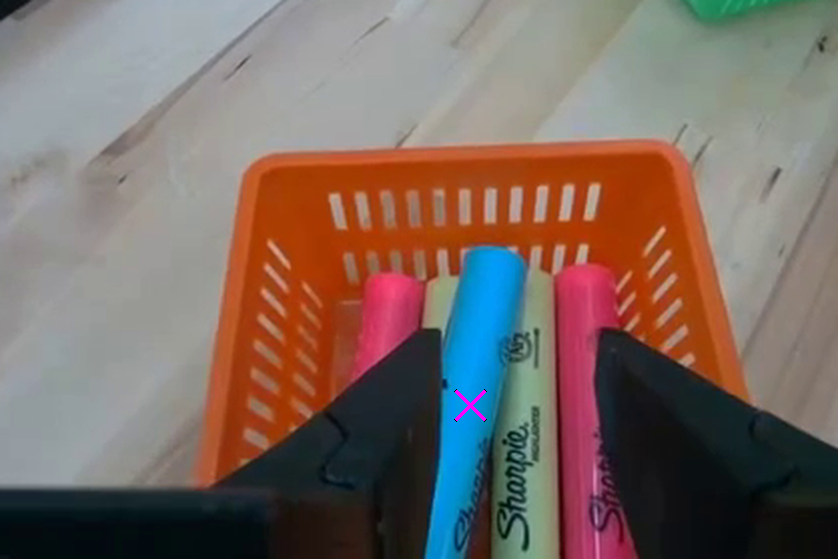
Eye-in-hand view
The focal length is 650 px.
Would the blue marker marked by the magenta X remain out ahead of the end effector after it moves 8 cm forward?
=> no
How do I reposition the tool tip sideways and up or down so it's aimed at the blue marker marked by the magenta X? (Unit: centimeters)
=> You point straight at the blue marker marked by the magenta X after moving 1 cm left and 3 cm down.
